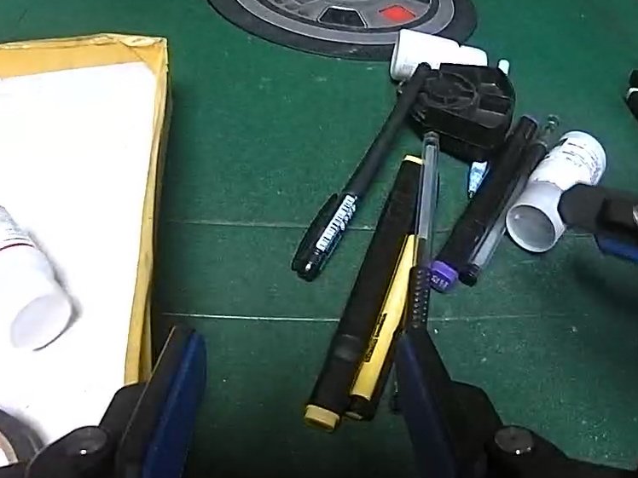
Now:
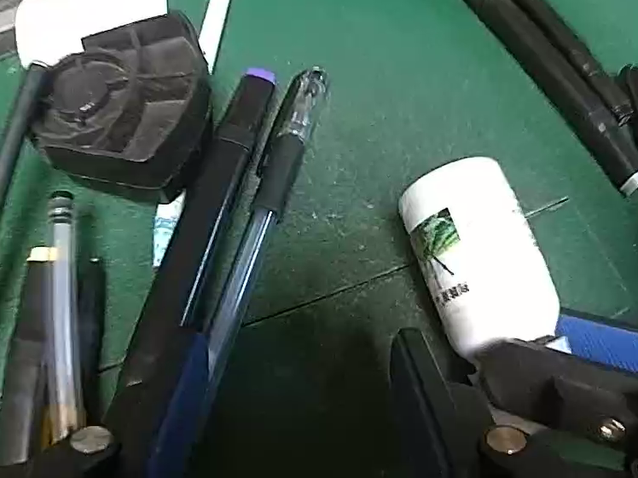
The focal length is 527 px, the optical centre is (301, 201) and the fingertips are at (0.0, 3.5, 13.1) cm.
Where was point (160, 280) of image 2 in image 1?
[477, 197]
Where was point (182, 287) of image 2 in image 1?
[493, 197]
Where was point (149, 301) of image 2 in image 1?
[471, 205]
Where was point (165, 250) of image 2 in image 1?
[480, 184]
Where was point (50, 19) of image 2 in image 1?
[418, 47]
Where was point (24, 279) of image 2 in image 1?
[399, 169]
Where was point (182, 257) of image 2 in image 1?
[493, 189]
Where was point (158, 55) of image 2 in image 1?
[487, 88]
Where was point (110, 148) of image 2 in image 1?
[464, 120]
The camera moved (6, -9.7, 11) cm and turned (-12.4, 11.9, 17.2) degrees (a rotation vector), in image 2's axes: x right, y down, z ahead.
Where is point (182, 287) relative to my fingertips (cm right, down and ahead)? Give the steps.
Same point in image 1: (493, 197)
Lens distortion: small
Corrected for the turn = (493, 197) rotated by (12.4, -11.9, -17.2) degrees = (355, 45)
Shift in y = 45 - 287 = -242 px
Pixels from centre = 45 - 201 = -156 px
Depth = (focal length · move down - pixels from centre · move ahead) / shift = (527 · (-9.7) - (-156) · 11) / (-242) = (-5111.9 - (-1716)) / (-242) = -3395.9 / (-242) = 14.0 cm
Right of the camera = (x - centre x) · depth / focal length = (182 - 301) · 14.0 / 527 = -3.2 cm
Down from the camera = (y - centre y) · depth / focal length = (287 - 201) · 14.0 / 527 = 2.3 cm
From the fingertips = (right, down, depth) - fingertips = (-3.2, 2.3, 14.0) - (0.0, 3.5, 13.1) = (-3.2, -1.2, 0.9) cm
Between the fingers? maybe
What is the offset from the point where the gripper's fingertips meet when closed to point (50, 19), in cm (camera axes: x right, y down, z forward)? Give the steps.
Same point in image 1: (418, 47)
Lens distortion: too large to triangulate
Estimated depth ≈ 16.5 cm
Right of the camera ≈ -9.0 cm
Down from the camera ≈ -6.5 cm
From the fingertips = (right, down, depth) - fingertips = (-9.0, -6.5, 16.5) - (0.0, 3.5, 13.1) = (-9.0, -10.0, 3.4) cm
Between the fingers? no
